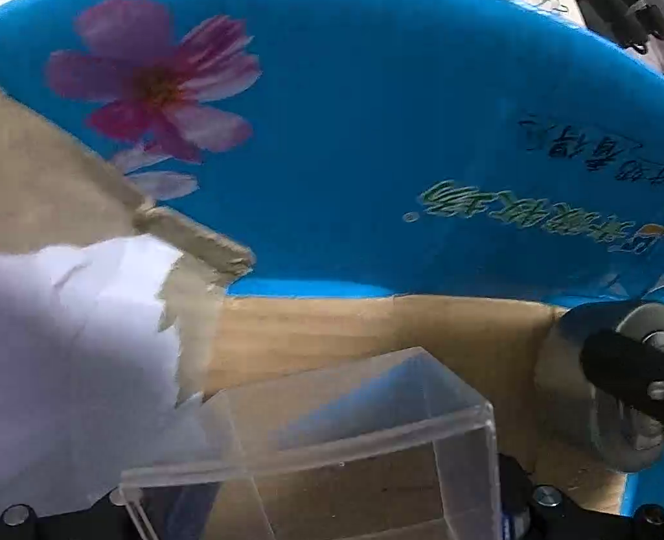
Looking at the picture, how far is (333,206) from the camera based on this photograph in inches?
4.53

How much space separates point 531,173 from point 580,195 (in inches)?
0.88

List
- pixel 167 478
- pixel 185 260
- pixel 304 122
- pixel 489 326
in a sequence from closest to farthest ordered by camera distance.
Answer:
pixel 167 478 → pixel 304 122 → pixel 185 260 → pixel 489 326

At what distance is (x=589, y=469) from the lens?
157mm

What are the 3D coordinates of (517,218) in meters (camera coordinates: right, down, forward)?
(0.060, -0.018, 0.117)

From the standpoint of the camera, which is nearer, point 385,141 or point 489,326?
point 385,141

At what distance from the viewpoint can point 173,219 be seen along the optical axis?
0.373 feet

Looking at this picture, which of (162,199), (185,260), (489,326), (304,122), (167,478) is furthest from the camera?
(489,326)

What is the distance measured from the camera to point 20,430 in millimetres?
74

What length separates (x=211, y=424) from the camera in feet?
0.324

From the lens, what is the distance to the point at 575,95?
7.4cm

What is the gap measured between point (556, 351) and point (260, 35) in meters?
0.149

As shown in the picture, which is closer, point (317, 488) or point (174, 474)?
point (174, 474)

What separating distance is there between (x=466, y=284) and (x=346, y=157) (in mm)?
85

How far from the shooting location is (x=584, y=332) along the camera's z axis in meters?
0.127

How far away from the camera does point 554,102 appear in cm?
7.7

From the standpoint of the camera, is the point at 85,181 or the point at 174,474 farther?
the point at 85,181

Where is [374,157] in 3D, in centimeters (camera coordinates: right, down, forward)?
(1.1, -2.9, 9.7)

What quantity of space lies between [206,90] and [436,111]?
0.168 feet

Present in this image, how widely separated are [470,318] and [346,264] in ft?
0.196

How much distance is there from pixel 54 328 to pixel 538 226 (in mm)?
153

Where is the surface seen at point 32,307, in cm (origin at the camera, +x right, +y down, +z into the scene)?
(-7.9, 0.8, 8.2)

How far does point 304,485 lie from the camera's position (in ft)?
0.457
